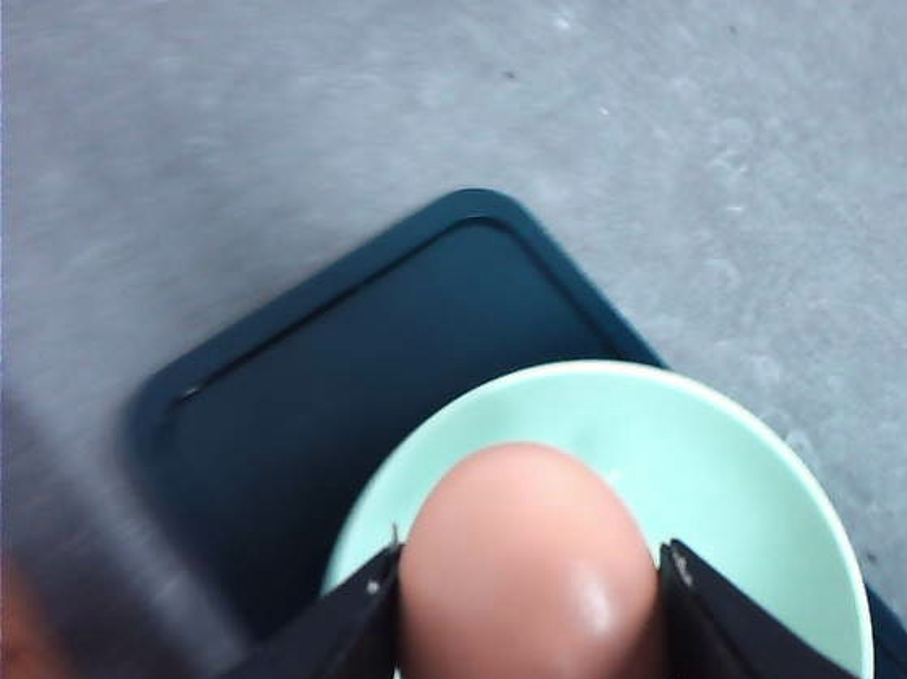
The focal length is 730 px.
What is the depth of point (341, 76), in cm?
31.5
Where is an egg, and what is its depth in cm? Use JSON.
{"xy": [536, 655], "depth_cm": 9.8}
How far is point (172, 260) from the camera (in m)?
0.278
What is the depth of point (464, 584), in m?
0.107
